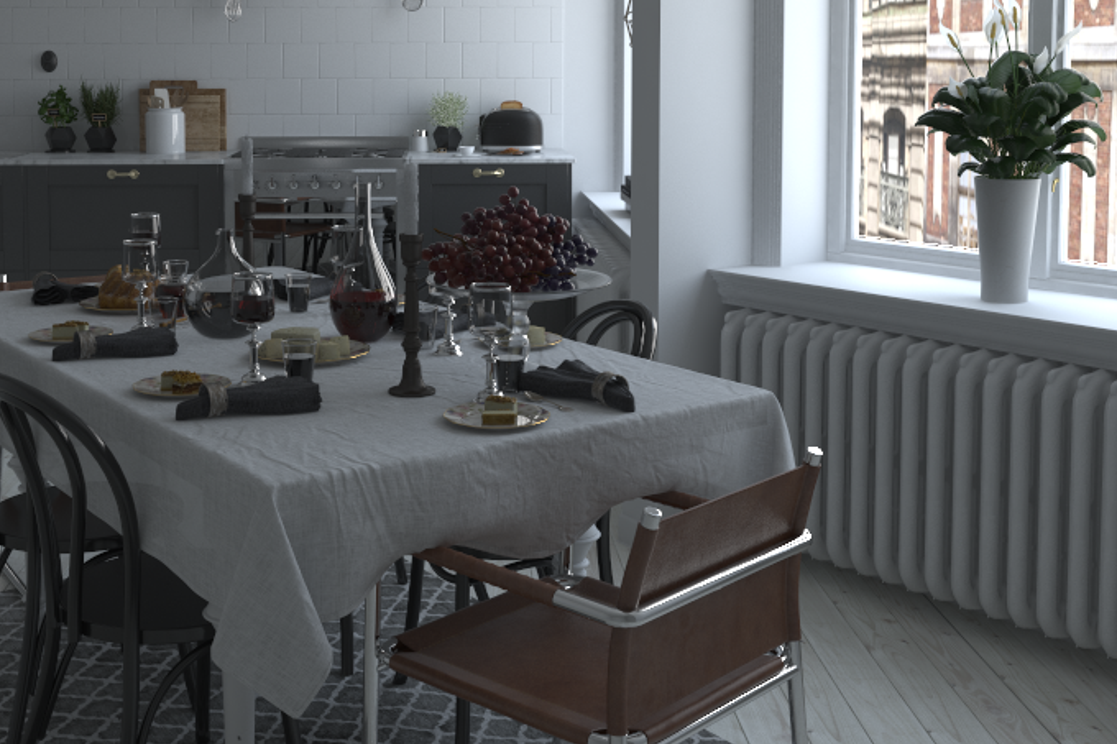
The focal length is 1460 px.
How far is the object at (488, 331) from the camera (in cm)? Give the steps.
Endpoints: (482, 282), (482, 403)
Real span ≈ 21.9 cm
Span in the image = 403 - 282 = 121 px
Distance = focal length × real span / span in the image = 1460 × 21.9 / 121 = 264.2 cm
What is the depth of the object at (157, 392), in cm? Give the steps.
Endpoints: (132, 387), (231, 383)
Real span ≈ 18.7 cm
Span in the image = √((231 - 132)² + (387 - 383)²) = 99 px
Distance = focal length × real span / span in the image = 1460 × 18.7 / 99 = 275.8 cm
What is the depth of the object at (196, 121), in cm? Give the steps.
Endpoints: (139, 116), (226, 116)
Real span ≈ 40.4 cm
Span in the image = 226 - 139 = 87 px
Distance = focal length × real span / span in the image = 1460 × 40.4 / 87 = 678.0 cm
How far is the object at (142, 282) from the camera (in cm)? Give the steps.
Endpoints: (138, 238), (142, 328)
Real span ≈ 20.3 cm
Span in the image = √((142 - 138)² + (328 - 238)²) = 90 px
Distance = focal length × real span / span in the image = 1460 × 20.3 / 90 = 329.3 cm
